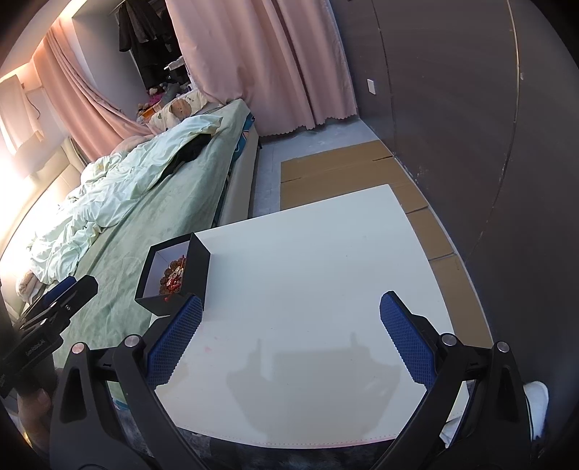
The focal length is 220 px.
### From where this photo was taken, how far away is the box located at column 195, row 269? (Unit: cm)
32.6 cm

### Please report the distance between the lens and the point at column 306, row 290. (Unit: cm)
28.7 cm

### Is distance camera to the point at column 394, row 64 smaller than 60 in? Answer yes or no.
yes

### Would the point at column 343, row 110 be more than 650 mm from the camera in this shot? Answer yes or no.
yes

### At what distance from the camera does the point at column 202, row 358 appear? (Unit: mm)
255 mm

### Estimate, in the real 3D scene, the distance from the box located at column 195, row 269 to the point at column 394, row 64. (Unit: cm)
106.9 cm

